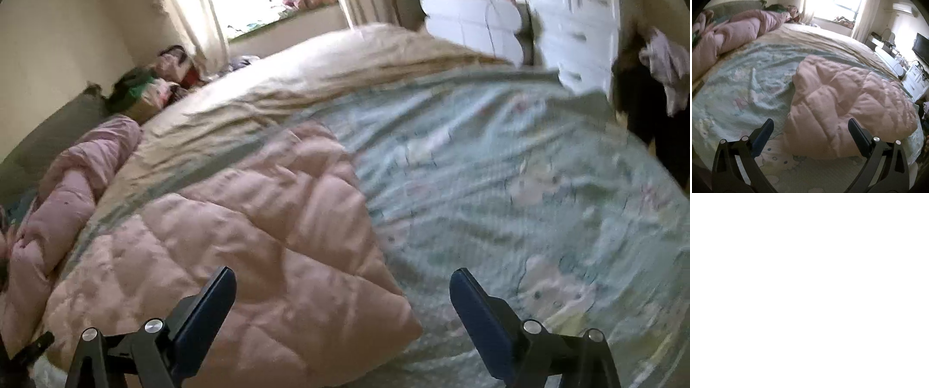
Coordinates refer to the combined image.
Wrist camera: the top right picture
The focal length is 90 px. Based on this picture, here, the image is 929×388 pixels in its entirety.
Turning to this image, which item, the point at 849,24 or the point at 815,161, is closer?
the point at 815,161

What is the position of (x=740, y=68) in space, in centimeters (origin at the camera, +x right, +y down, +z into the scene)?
(-31.0, -11.7, 30.7)

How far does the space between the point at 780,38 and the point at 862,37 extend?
2.622 metres

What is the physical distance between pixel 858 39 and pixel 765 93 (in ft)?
9.568

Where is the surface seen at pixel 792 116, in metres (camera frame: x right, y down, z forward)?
(-0.021, 0.026, 0.107)

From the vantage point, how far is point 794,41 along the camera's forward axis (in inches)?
22.68

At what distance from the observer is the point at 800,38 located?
651 millimetres

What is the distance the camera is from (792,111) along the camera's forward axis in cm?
11.2

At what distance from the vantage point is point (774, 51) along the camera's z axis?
17.51 inches

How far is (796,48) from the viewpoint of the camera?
48.2 cm

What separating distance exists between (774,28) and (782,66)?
2.739 ft

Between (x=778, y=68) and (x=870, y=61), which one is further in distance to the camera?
(x=870, y=61)

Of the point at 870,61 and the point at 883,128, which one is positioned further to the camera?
the point at 870,61

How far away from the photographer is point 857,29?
6.107ft

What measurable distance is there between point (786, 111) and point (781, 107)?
0.016 m

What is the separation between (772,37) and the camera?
1.984 ft

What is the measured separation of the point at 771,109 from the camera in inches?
8.35

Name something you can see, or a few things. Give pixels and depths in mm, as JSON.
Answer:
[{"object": "pink padded coat", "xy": [847, 104], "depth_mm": 161}, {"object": "bed", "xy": [736, 92], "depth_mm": 227}]
